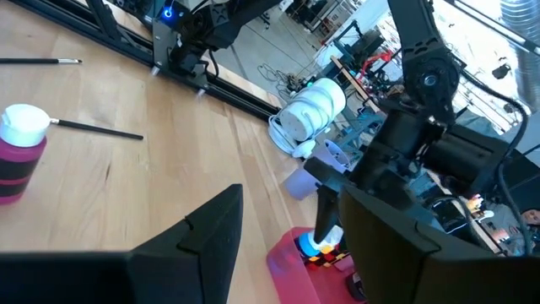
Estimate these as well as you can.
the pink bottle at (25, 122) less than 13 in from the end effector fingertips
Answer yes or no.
Yes.
